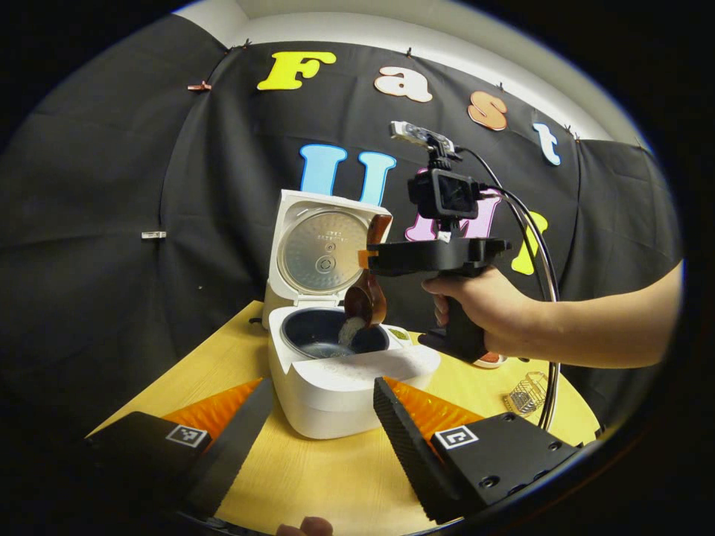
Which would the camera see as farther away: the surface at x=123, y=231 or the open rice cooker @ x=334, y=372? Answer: The surface at x=123, y=231 is the more distant one.
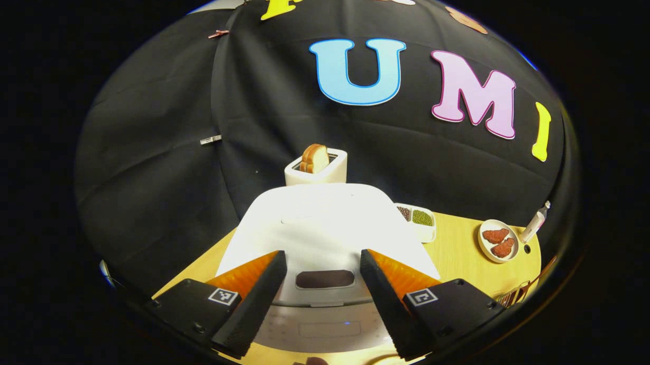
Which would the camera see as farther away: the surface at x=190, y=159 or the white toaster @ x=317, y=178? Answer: The surface at x=190, y=159 is the more distant one.
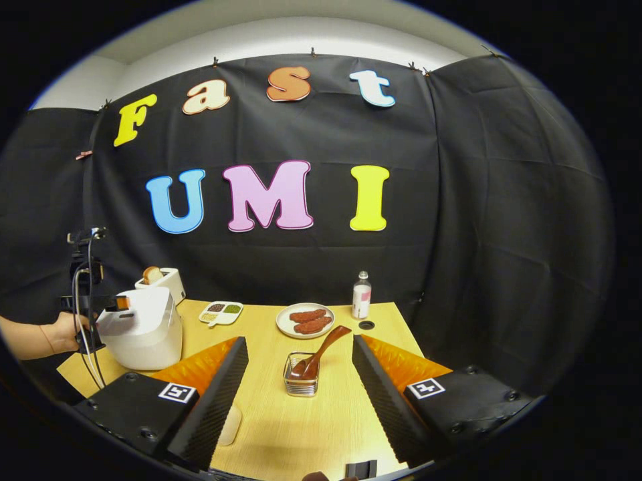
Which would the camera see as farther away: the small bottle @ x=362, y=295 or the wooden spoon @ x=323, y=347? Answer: The small bottle is the more distant one.
